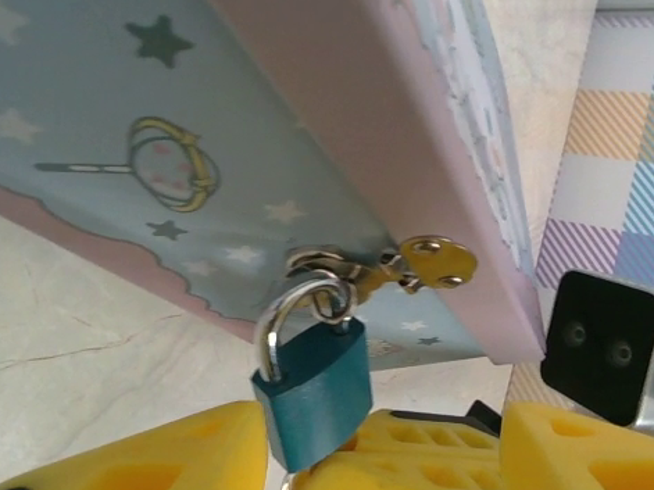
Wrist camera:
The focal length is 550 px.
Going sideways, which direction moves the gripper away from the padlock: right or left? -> right
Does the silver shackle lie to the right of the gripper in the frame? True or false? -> false
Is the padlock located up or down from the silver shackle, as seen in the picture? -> down
